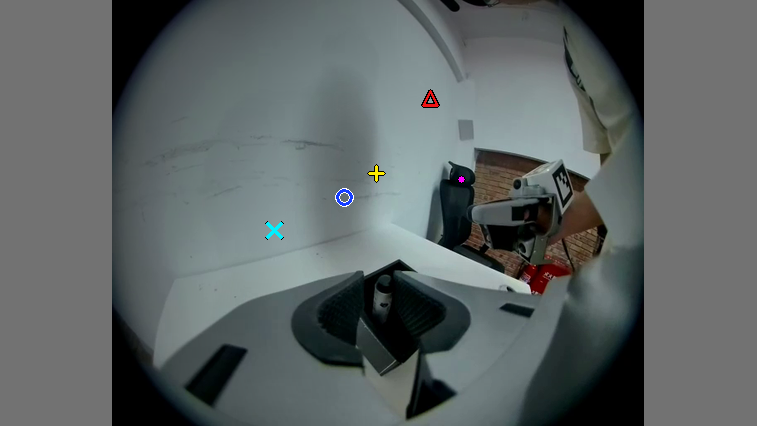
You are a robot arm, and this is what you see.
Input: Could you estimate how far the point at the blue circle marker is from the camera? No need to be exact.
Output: 38 cm
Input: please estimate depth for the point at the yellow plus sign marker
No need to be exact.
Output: 44 cm
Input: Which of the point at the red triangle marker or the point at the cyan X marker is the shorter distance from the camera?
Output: the point at the cyan X marker
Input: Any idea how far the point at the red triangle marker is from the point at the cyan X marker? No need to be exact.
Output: 95 cm
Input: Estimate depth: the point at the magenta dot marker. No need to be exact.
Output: 87 cm
